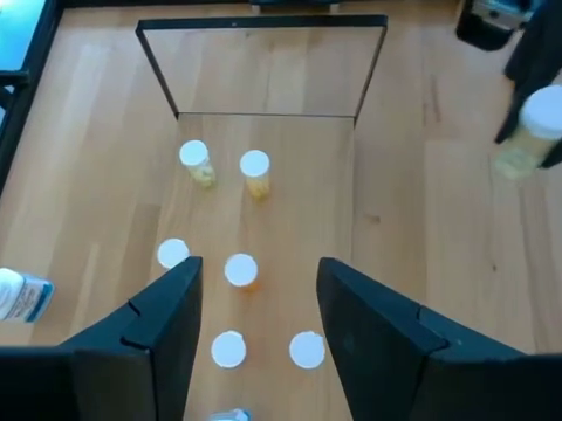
**If the white cap at (556, 111) and the small white-capped bottle at (7, 294) traded places in a tray, with the small white-capped bottle at (7, 294) moving to where the white cap at (556, 111) is, which way in the image would the small white-capped bottle at (7, 294) move, right or left?**
right

**Relative to the small white-capped bottle at (7, 294), which way, right or left in the camera view, is the gripper's sideways misalignment?**
right

**Seen from the wrist camera, if the white cap at (556, 111) were carried over to a box held by the gripper, which way would the white cap at (556, 111) move, left or right?**
left

**Going from the bottom of the image toward the top, which do you get to later: the white cap at (556, 111) or the small white-capped bottle at (7, 294)?**
the white cap

